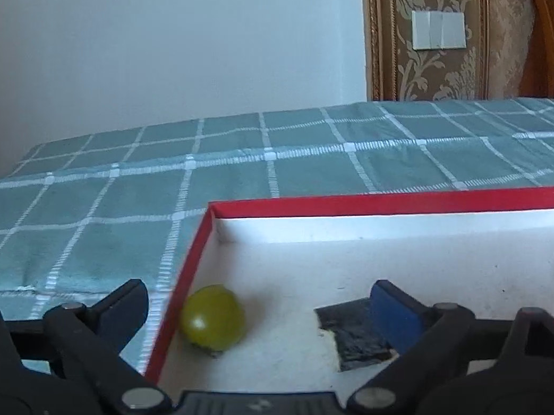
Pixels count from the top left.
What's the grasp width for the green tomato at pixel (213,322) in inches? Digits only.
1.3
